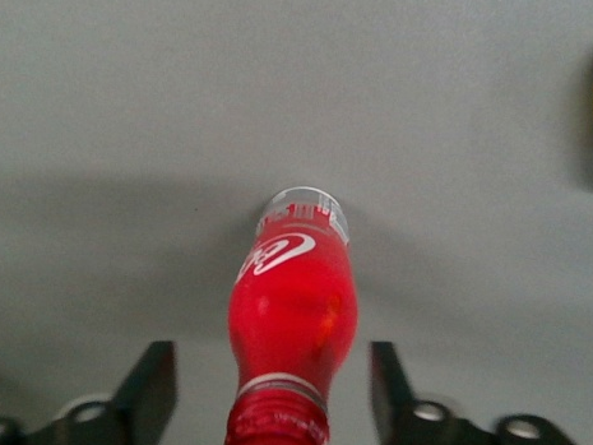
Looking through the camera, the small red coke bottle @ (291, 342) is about 16 centimeters away.
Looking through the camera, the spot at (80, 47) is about 27 centimeters away.
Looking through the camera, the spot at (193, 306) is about 32 centimeters away.
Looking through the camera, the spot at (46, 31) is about 27 centimeters away.
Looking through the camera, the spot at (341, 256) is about 21 centimeters away.
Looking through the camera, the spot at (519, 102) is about 27 centimeters away.
